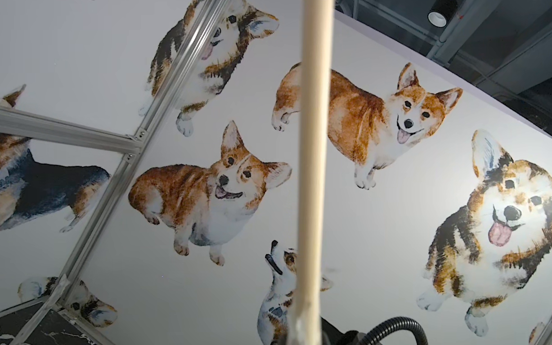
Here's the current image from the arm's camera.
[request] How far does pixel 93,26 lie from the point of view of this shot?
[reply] 57.4 centimeters
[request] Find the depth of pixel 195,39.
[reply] 79.2 centimeters
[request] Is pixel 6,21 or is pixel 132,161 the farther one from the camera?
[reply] pixel 132,161
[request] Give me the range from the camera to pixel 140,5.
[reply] 62.7 centimeters
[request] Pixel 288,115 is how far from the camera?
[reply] 75.7 centimeters
